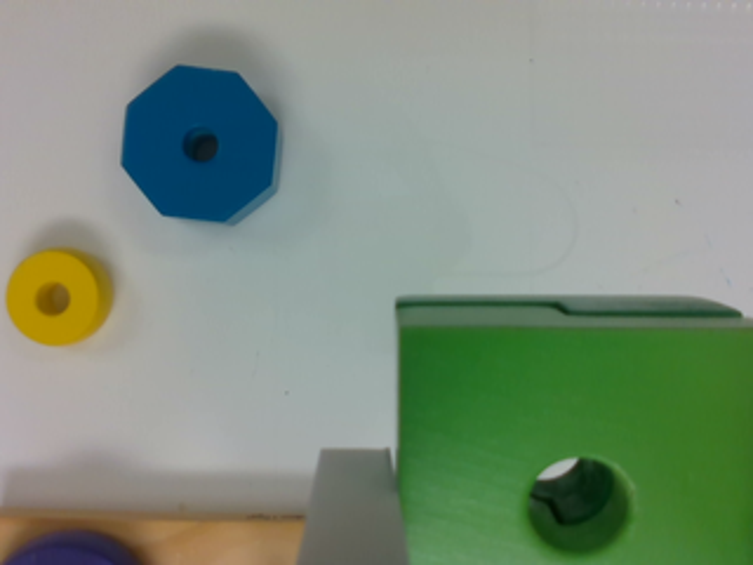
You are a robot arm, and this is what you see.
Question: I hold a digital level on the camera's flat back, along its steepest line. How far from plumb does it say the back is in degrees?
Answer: 88 deg.

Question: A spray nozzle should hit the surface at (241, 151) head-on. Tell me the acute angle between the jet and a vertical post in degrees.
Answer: 2 deg.

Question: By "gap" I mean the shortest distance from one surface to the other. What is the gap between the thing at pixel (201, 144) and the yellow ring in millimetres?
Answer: 43 millimetres.

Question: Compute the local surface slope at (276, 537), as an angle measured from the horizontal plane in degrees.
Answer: 2 deg.

